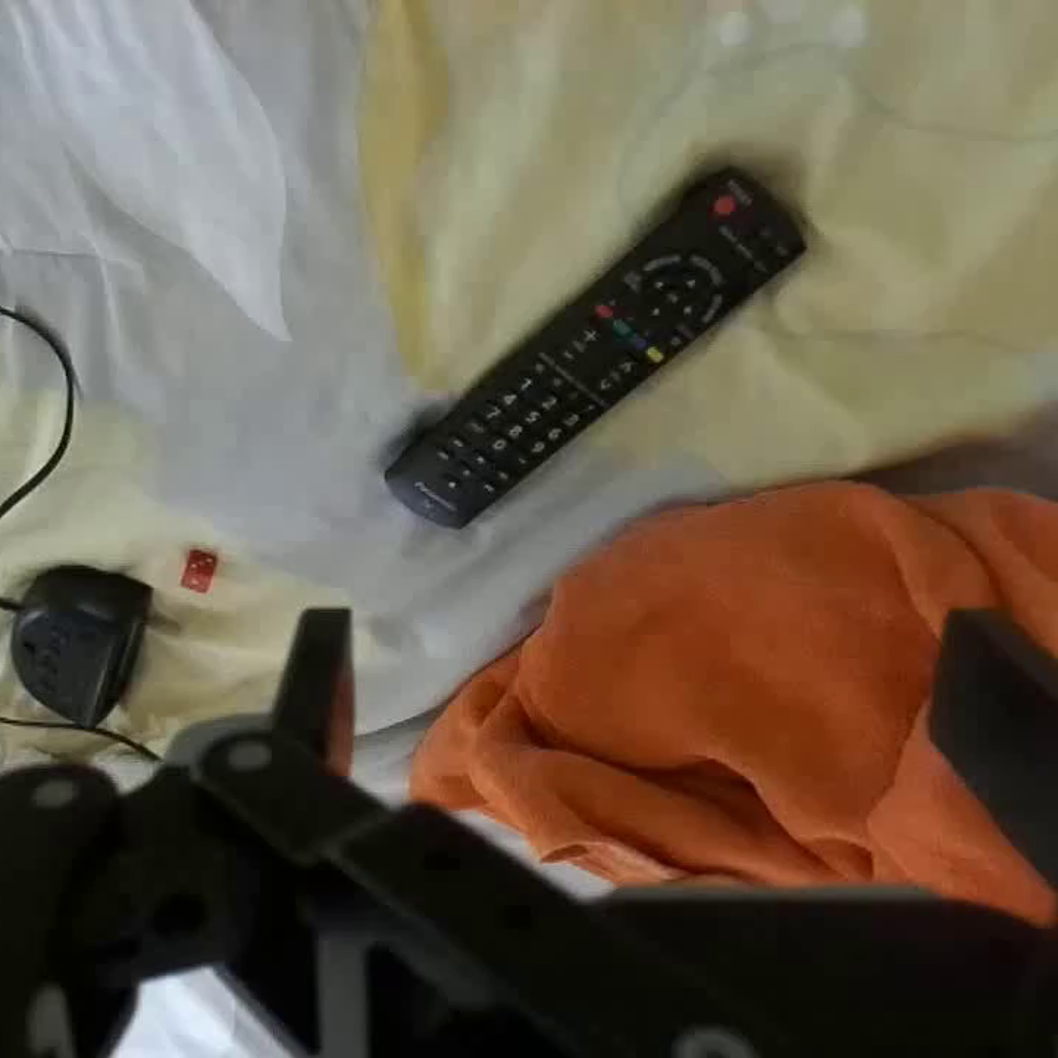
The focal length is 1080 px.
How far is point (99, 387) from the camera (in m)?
0.543
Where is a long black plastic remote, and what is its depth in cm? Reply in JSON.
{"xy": [594, 348], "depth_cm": 46.0}
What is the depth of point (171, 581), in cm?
59.0
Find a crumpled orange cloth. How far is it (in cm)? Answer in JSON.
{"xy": [748, 631], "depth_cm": 44.8}
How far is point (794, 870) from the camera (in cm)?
46.2
